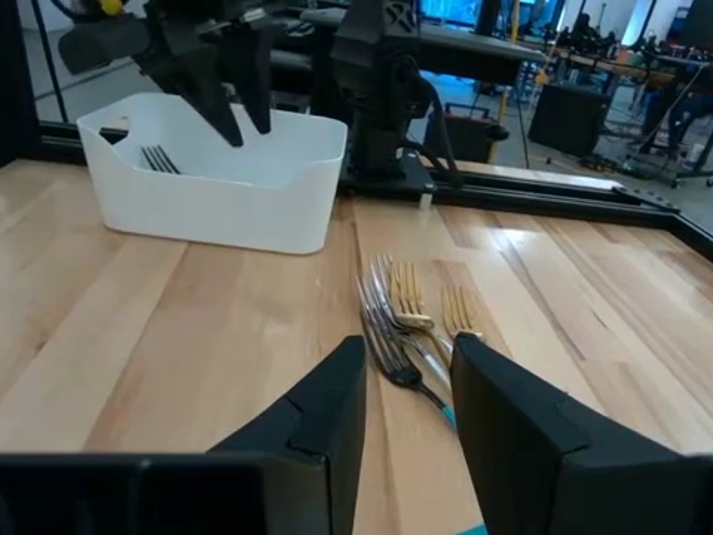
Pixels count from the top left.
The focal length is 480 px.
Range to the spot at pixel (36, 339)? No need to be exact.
27 cm.
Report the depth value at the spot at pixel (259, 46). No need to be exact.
35 cm.
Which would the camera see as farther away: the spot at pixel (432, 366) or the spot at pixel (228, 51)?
The spot at pixel (228, 51).
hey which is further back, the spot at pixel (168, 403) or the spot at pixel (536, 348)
The spot at pixel (536, 348).
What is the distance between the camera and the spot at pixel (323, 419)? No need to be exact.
7 cm.
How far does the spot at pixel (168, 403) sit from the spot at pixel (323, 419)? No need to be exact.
20 cm.
